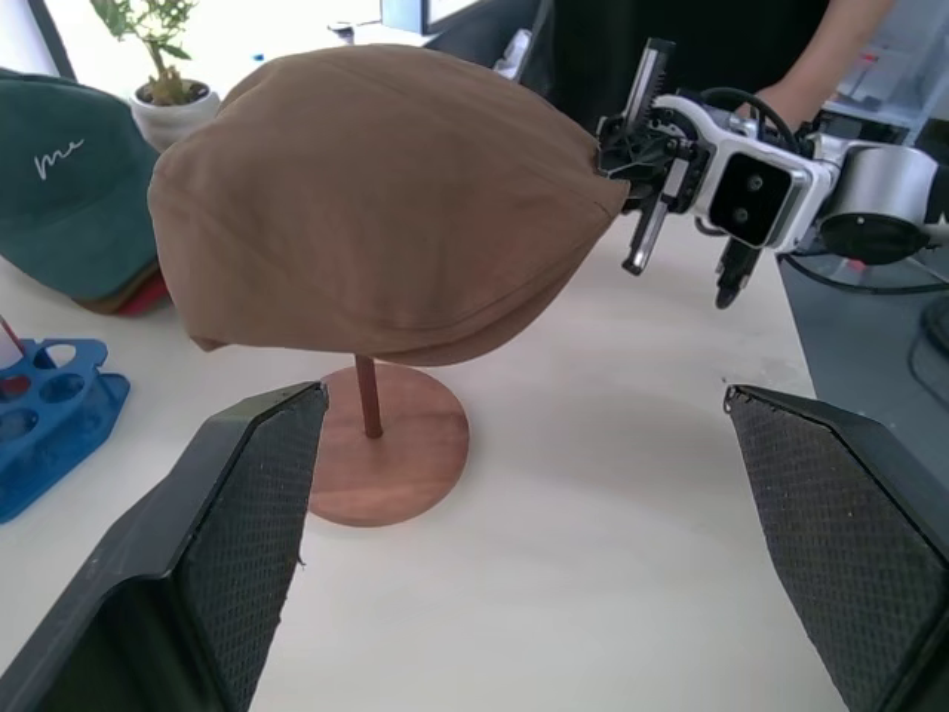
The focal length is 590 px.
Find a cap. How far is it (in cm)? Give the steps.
Pixel: (387, 203)
Edge pixels: (152, 185), (611, 222)
Apparent size = √((611 − 152)² + (222 − 185)²) = 460 px
True size ≈ 19.3 cm
Distance from the camera = focal length × true size / apparent size = 590 × 19.3 / 460 = 24.8 cm
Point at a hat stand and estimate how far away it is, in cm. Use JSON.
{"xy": [393, 438], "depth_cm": 42.9}
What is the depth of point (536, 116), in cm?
27.0
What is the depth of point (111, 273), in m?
0.505
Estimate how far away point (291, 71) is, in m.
0.254
